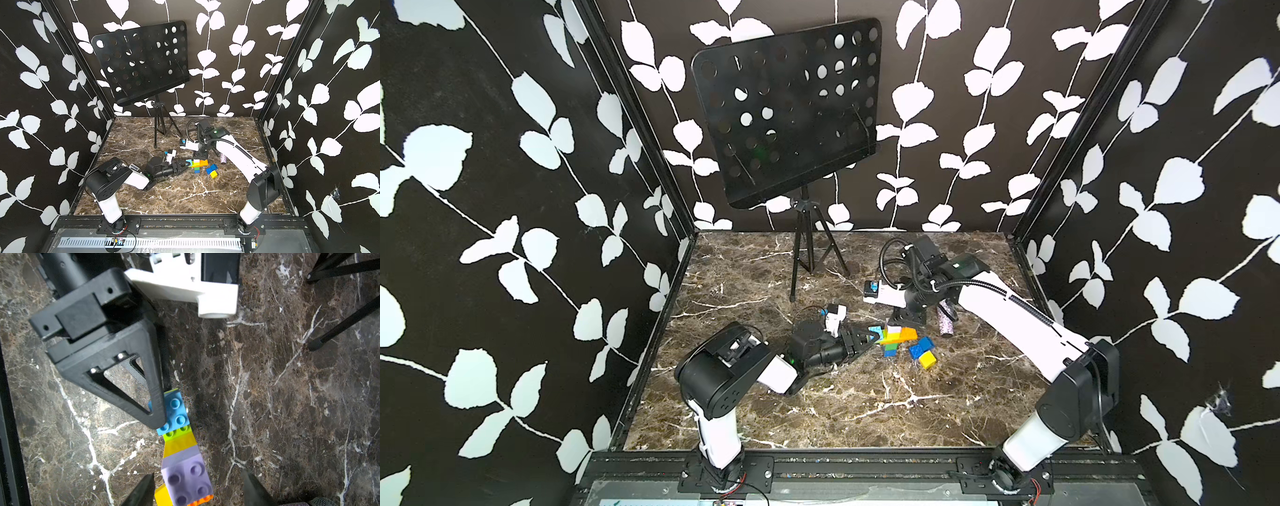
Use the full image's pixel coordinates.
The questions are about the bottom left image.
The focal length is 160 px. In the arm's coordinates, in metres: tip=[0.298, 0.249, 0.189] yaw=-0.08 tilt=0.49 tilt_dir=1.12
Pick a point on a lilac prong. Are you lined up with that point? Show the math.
Lilac prong: at (188, 475)
Where the gripper would land: (190, 462)
Gap right in the image ~ -0.001 m
Gap up in the image ~ -0.009 m
Image right, in the arm's axes = (cos(yaw), sin(yaw)) = (cos(-0.08), sin(-0.08)) = (0.997, -0.080)
Image up, in the arm's axes = (-sin(yaw), cos(yaw)) = (0.080, 0.997)
Move = gap right * image right + gap up * image up = -0.001 * (0.997, -0.080) + (-0.009) * (0.080, 0.997) = (-0.002, -0.009) m
New position = tip + move = (0.298, 0.249) + (-0.002, -0.009) = (0.296, 0.240) m
Distance to move = sqrt((-0.002)**2 + (-0.009)**2) = 0.009 m
Lined up (within 0.02 m)? 0.009 < 0.02, so yes
